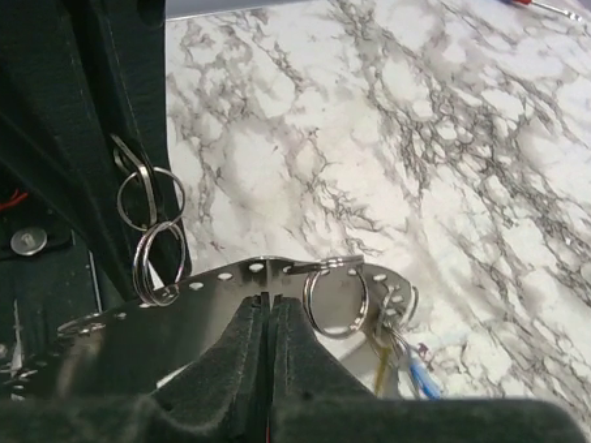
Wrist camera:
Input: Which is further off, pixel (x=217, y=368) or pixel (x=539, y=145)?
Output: pixel (x=539, y=145)
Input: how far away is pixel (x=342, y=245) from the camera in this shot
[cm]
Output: 47.0 centimetres
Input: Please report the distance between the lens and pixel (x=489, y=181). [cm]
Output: 53.1 centimetres
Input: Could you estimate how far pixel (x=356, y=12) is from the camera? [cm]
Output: 71.3 centimetres
